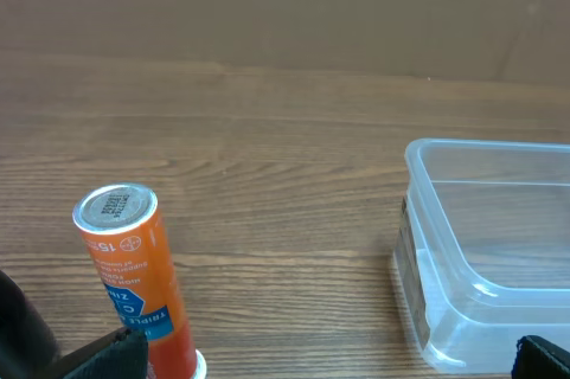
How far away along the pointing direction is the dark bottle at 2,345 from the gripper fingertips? 61 millimetres forward.
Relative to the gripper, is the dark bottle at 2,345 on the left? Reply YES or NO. YES
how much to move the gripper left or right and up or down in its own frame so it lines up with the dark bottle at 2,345 152 millimetres left, 61 millimetres down.
